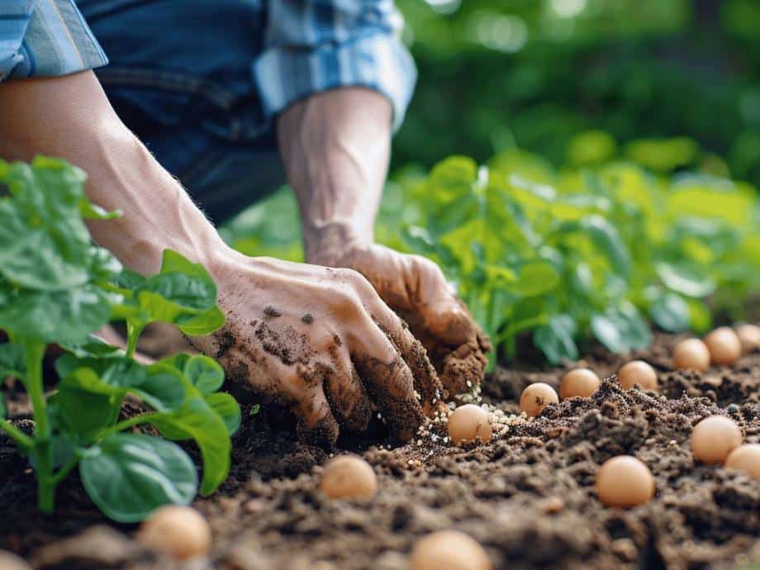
The z-distance from the camera to the shirt cuff near column 338, row 71 is 105cm.
The straight-line distance between the tan round seed near column 450, row 562 and the plant stem near column 40, row 425 is 22cm.
Looking through the camera, the tan round seed near column 450, row 562 is about 60cm away.
Judging by eye, the plant stem near column 40, row 425 is 66cm from the camera.
Measured point to point, point column 250, row 378 and the shirt cuff near column 338, row 71 are 37cm apart.
